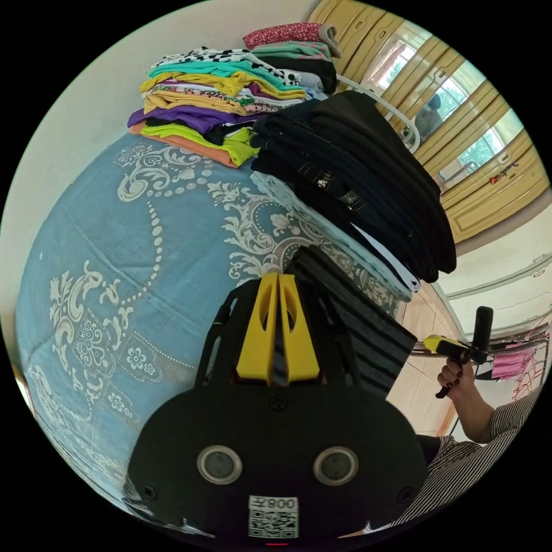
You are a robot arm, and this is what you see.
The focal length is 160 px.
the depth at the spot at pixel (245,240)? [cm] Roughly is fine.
39 centimetres
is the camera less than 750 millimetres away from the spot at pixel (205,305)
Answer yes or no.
yes
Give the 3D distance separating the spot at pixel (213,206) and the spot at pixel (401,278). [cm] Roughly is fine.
58 centimetres
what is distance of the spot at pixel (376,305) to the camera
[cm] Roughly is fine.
41 centimetres
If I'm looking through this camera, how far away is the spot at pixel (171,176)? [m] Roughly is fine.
0.38 metres
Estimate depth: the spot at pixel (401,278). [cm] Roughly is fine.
41 centimetres
